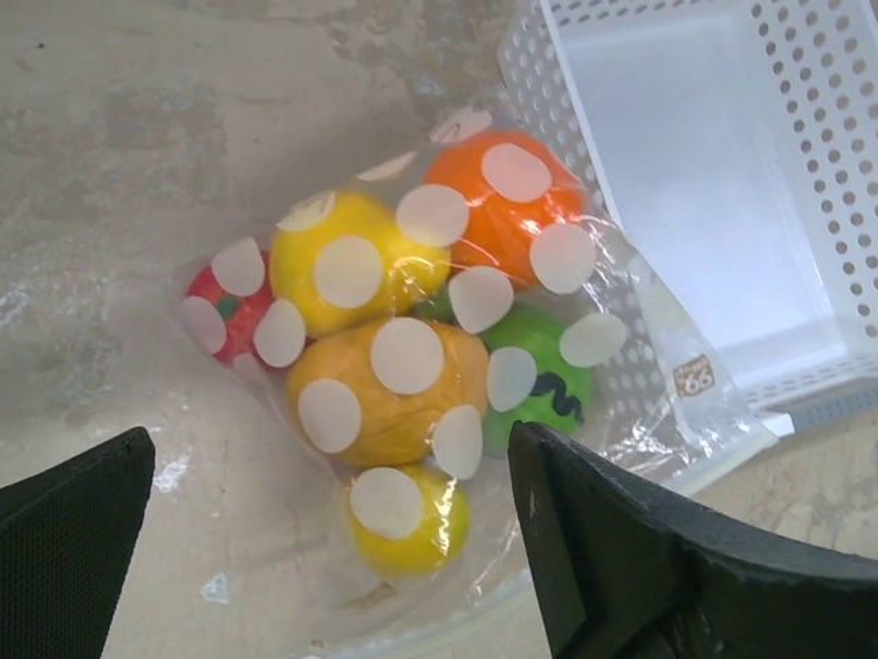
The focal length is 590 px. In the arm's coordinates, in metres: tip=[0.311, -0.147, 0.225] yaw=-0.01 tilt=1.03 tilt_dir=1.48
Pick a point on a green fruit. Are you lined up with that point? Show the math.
Green fruit: pixel (557, 401)
Where the gripper would land, going straight down: (320, 436)
Error right in the image: about 0.111 m
Error up in the image: about 0.017 m
Image right, in the arm's axes = (cos(yaw), sin(yaw)) = (cos(-0.01), sin(-0.01)) = (1.000, -0.010)
Image up, in the arm's axes = (-sin(yaw), cos(yaw)) = (0.010, 1.000)
Move = error right * image right + error up * image up = 0.111 * (1.000, -0.010) + 0.017 * (0.010, 1.000) = (0.111, 0.016) m
New position = tip + move = (0.311, -0.147) + (0.111, 0.016) = (0.422, -0.131) m
Distance to move = sqrt(0.111^2 + 0.016^2) = 0.112 m
Lined up (within 0.02 m)? 0.112 >= 0.02, so no
